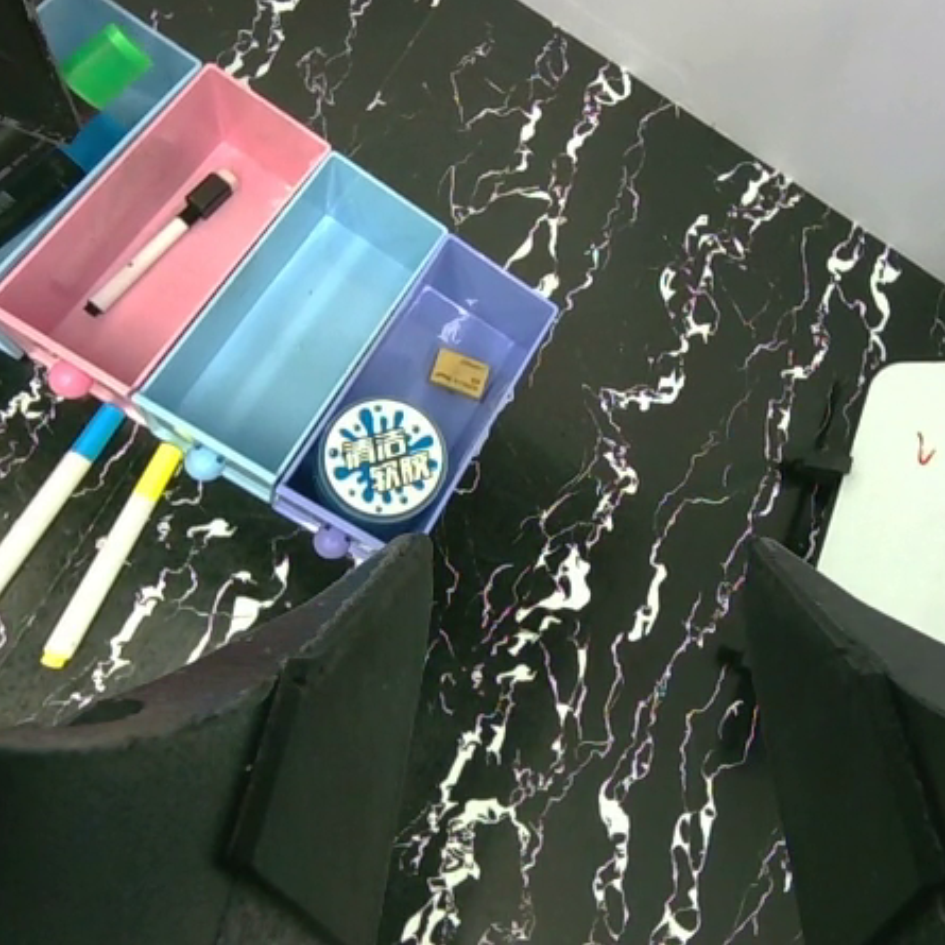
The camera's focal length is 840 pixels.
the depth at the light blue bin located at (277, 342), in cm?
~47.8 centimetres
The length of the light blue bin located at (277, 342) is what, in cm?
~17.9 centimetres
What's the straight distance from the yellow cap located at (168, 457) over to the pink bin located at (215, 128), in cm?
~18.9 centimetres
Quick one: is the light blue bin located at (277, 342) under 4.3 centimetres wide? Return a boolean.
False
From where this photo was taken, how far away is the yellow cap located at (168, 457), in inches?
~17.5 inches
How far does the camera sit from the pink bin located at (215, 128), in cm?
~46.9 centimetres
